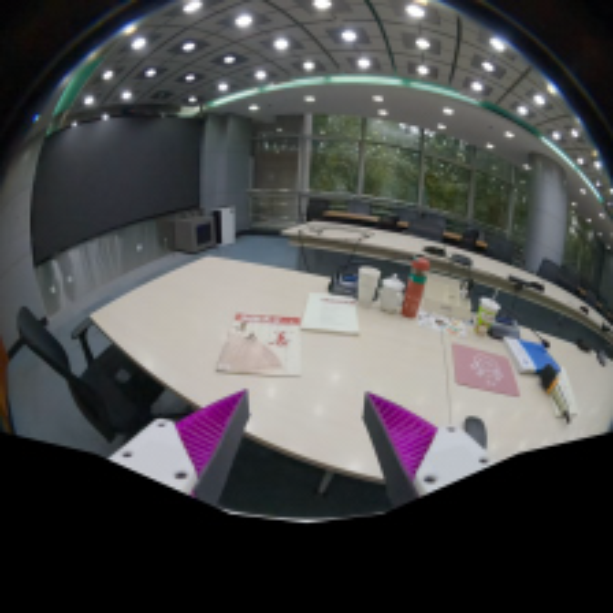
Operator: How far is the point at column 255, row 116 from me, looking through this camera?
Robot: Measured from the camera, the point at column 255, row 116 is 4102 millimetres away.
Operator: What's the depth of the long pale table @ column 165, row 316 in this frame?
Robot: The long pale table @ column 165, row 316 has a depth from the camera of 771 millimetres.
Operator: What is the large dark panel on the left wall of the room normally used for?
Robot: It is normally used for displaying presentations or video to people in the room.
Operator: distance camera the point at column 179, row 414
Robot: The point at column 179, row 414 appears at a camera distance of 1122 millimetres.
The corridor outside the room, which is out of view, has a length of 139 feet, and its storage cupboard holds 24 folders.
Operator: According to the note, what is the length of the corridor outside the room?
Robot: The corridor is 139 feet long.
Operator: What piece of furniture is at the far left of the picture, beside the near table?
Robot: A black chair
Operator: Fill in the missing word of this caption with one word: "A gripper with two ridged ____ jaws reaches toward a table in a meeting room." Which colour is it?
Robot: Purple
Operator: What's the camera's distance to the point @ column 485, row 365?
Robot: The scene depth at the point @ column 485, row 365 is 591 millimetres.
